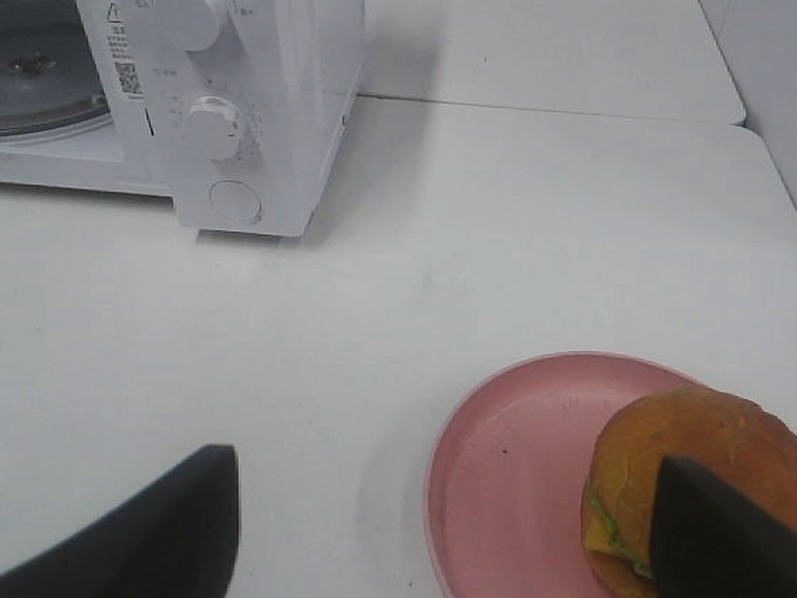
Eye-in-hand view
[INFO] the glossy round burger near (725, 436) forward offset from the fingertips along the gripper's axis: 15.0cm
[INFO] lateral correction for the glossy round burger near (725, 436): Right
